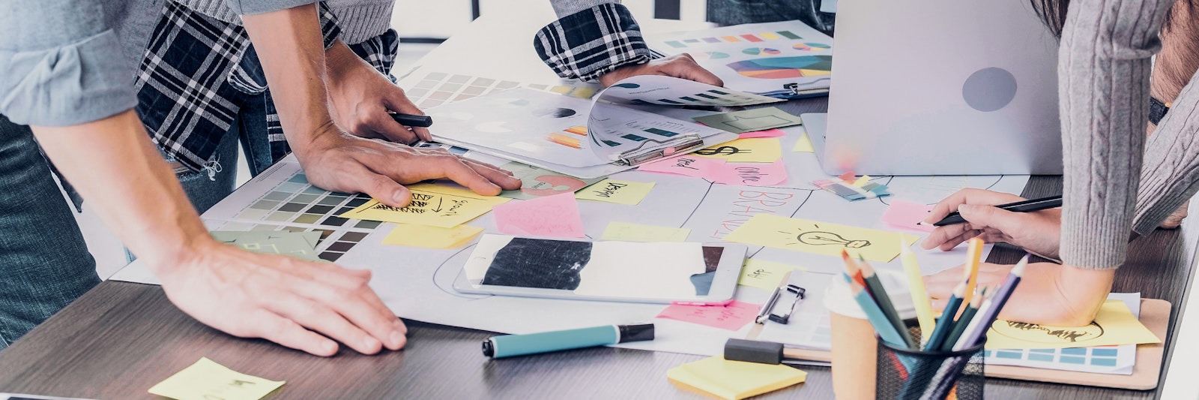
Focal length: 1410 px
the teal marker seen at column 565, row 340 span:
0.13 m
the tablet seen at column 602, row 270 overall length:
0.23 m
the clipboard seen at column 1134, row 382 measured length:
0.30 m
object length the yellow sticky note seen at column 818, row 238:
0.17 m
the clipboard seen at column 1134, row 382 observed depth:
1.00 m
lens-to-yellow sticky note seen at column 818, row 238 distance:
1.26 m
